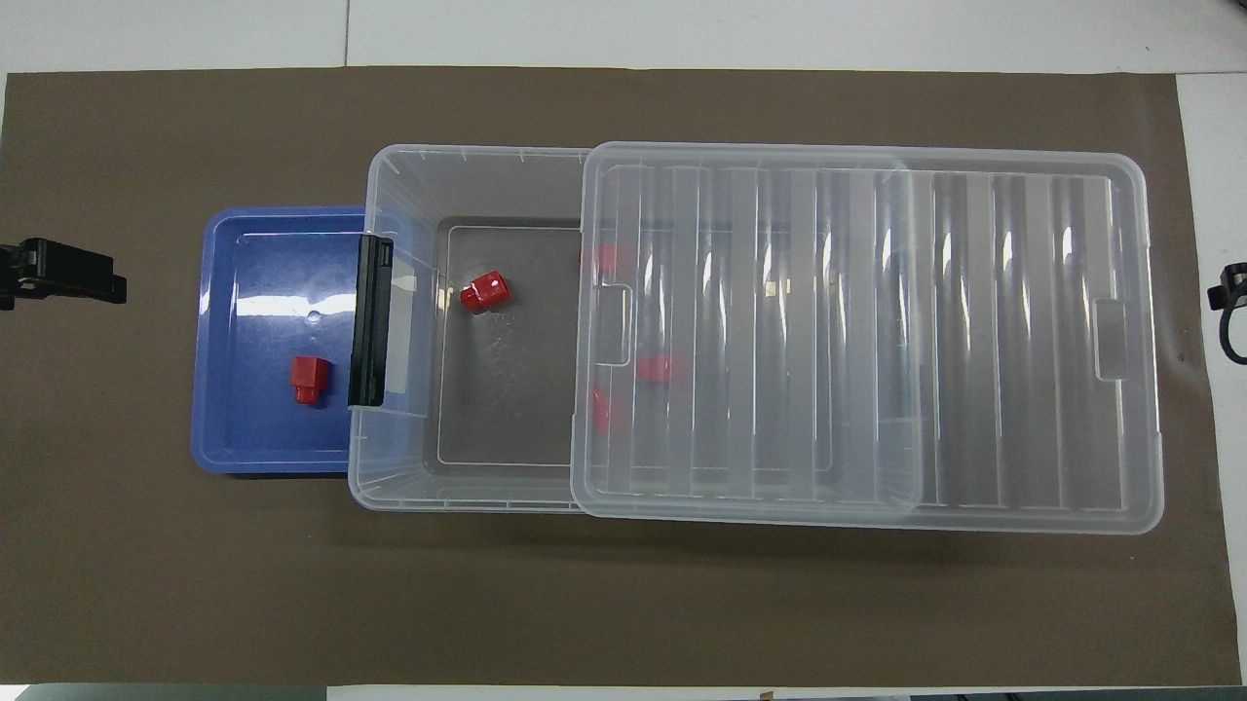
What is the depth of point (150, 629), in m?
0.814
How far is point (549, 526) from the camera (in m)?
0.835
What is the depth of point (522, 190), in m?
0.881
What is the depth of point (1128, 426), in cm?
65.9
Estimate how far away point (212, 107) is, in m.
0.894
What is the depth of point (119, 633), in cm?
81.5
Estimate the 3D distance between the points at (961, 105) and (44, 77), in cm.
124.6
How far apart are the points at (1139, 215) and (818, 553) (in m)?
0.503
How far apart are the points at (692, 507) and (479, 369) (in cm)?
34.2
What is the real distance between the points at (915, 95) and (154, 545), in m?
1.137
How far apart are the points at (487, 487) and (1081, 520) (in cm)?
64.6
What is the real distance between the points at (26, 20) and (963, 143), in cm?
128.8
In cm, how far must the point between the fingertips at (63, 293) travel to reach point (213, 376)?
32.0
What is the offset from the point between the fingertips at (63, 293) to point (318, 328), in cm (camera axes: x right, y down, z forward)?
5.4, 1.7, 32.2
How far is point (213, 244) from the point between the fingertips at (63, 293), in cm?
33.7
